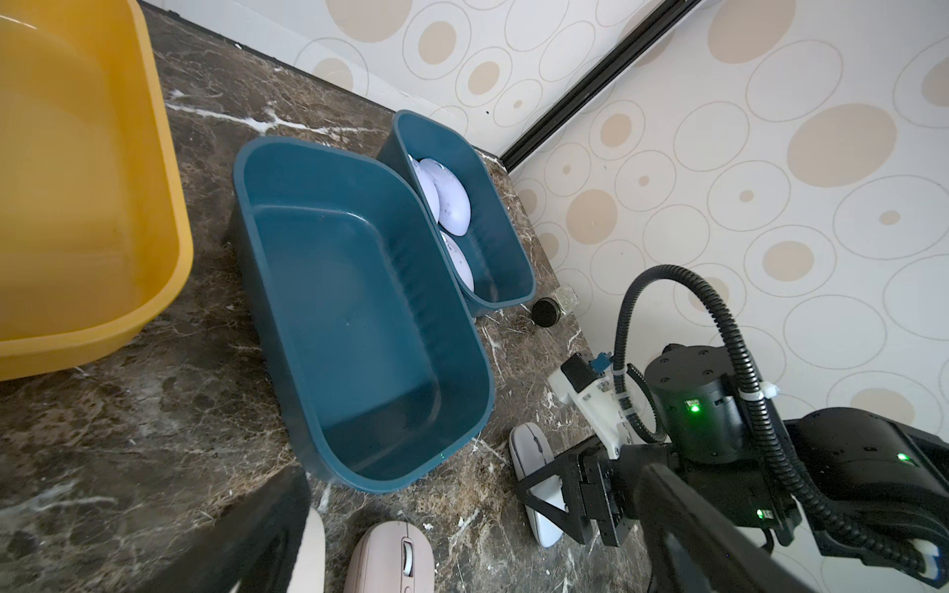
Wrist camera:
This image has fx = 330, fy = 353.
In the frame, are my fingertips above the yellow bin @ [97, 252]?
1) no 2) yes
1
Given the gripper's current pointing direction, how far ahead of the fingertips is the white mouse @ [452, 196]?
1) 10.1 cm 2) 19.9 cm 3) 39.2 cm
3
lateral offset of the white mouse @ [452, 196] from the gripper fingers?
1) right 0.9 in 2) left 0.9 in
2
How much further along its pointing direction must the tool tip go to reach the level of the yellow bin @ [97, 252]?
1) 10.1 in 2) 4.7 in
2
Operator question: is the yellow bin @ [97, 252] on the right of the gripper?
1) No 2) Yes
1
